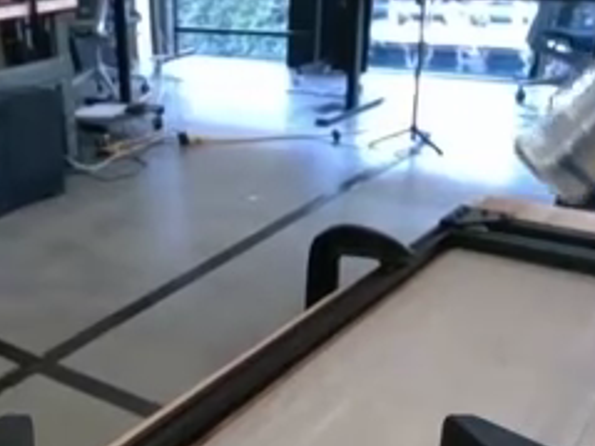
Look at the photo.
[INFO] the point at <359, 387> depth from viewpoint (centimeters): 62.0
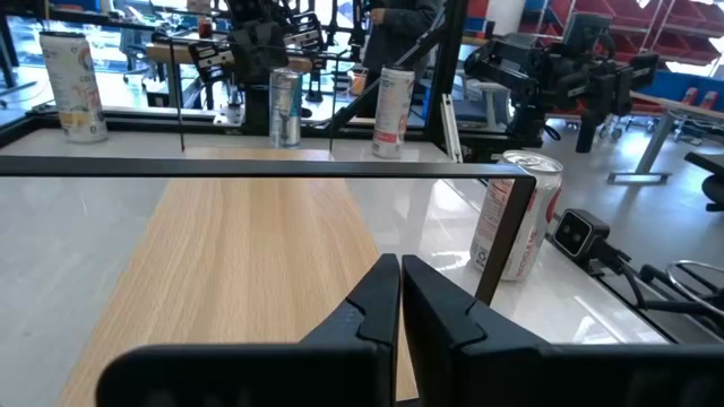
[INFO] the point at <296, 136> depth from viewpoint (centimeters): 65.2
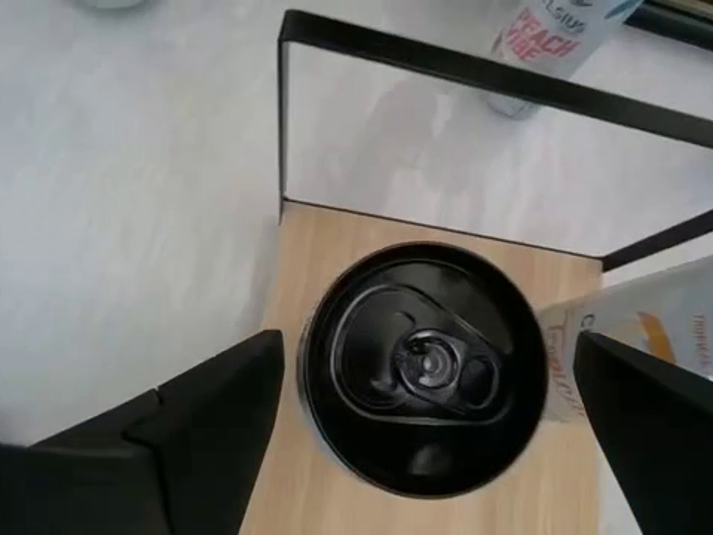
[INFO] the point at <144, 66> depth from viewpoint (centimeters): 33.7
